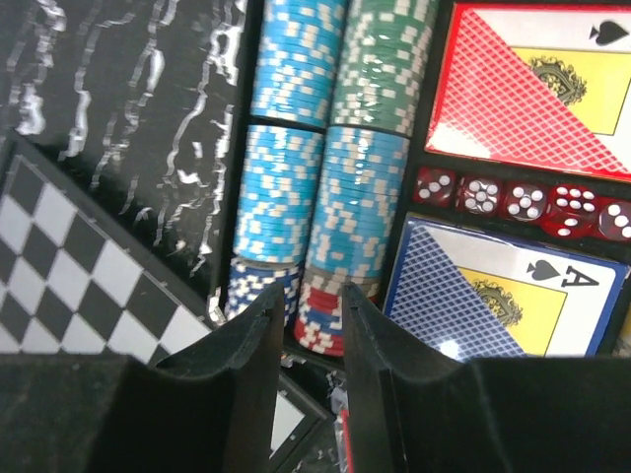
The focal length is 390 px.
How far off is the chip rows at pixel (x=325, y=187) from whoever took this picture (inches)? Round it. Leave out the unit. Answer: 7
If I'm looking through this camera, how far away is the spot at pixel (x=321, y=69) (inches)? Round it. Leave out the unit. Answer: 7
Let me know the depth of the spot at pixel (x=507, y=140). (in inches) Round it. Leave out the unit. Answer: 7
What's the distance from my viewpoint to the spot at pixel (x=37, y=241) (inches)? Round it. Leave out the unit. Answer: 12
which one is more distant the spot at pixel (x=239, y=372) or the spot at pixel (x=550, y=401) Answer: spot at pixel (x=239, y=372)
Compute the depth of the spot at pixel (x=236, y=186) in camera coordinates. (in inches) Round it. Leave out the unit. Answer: 8
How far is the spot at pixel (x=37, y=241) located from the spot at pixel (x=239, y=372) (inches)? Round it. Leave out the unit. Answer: 12
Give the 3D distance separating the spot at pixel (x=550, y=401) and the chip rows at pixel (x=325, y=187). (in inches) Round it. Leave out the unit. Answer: 6
